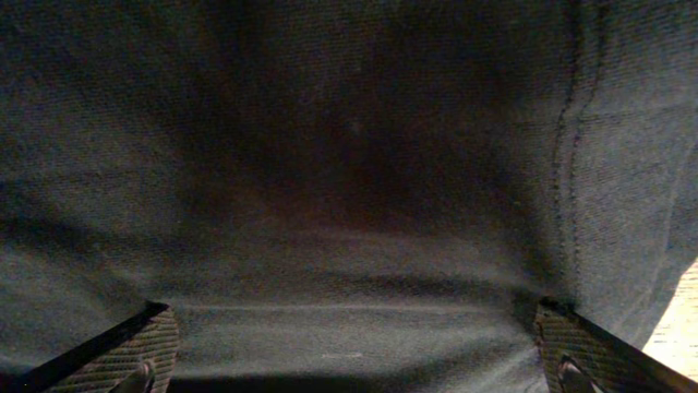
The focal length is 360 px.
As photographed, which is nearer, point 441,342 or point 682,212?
point 682,212

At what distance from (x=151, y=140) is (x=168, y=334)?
51mm

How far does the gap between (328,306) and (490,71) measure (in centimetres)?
7.1

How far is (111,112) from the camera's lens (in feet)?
0.224

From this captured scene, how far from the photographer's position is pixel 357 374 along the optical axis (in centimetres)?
12.4

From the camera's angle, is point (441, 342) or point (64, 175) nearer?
point (64, 175)

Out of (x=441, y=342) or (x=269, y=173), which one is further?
(x=441, y=342)

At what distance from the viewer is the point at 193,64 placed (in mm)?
63

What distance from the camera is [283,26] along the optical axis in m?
0.059

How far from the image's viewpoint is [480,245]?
86 mm

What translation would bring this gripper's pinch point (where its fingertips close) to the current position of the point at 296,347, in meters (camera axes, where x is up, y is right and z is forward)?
(-0.014, -0.016, 0.019)

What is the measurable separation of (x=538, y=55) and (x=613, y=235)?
1.98 inches

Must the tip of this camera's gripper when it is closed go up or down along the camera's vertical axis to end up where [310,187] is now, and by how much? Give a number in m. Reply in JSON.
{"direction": "up", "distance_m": 0.037}

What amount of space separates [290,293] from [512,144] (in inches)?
2.57

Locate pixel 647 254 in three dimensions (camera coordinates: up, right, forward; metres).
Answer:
(-0.015, 0.074, 0.086)

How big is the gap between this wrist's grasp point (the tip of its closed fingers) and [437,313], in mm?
28

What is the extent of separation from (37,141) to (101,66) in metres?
0.024

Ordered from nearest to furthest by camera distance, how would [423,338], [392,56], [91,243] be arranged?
[392,56]
[91,243]
[423,338]

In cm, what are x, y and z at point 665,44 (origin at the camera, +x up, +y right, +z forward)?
(2.6, 5.5, 6.0)

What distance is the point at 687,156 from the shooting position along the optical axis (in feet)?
0.241

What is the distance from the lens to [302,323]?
10.8cm

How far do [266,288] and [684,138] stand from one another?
10.0 cm

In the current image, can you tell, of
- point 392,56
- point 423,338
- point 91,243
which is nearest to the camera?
point 392,56

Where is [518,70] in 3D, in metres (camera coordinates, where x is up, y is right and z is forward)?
(0.022, 0.031, 0.063)

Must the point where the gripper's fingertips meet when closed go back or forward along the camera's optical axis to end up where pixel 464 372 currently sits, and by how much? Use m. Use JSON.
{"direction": "forward", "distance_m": 0.028}

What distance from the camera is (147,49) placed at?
6.2cm

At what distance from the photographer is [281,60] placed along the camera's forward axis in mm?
62
